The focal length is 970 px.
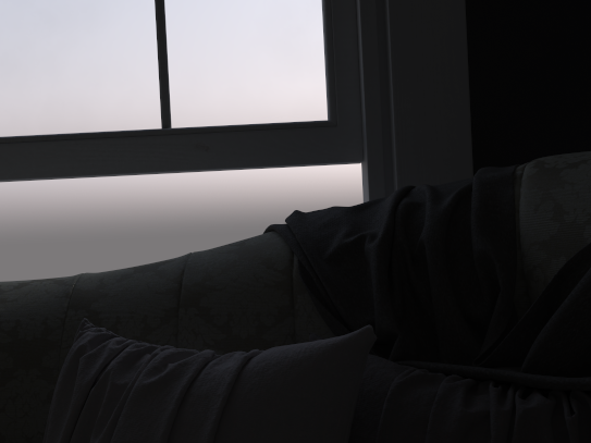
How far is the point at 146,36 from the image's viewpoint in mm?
2318

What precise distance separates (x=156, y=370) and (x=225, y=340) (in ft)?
0.84

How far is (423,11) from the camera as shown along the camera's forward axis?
7.39 feet

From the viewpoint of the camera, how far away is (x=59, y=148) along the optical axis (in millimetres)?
2274

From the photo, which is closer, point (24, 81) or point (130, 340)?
point (130, 340)

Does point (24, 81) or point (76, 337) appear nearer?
point (76, 337)

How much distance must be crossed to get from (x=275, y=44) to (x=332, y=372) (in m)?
1.20

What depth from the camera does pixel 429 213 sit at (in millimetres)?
1653

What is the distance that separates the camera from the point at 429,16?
2254 millimetres

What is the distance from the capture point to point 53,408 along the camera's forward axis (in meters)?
1.49

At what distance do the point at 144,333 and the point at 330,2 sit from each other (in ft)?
3.38

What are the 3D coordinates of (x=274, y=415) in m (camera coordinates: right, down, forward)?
(-0.03, 0.26, 1.30)

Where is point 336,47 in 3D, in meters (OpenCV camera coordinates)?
(0.10, -0.41, 2.32)

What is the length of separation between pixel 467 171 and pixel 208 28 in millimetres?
702

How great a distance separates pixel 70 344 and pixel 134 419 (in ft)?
1.21

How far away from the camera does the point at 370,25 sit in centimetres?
227

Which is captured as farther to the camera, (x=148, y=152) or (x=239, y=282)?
(x=148, y=152)

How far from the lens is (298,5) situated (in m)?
2.34

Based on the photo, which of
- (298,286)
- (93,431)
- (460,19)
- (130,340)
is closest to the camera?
(93,431)

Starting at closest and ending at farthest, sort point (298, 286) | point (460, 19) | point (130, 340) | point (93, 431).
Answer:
point (93, 431) → point (130, 340) → point (298, 286) → point (460, 19)

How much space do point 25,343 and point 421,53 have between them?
44.4 inches

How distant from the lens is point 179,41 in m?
2.32

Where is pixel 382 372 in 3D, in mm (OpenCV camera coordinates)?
(130, 227, 1444)
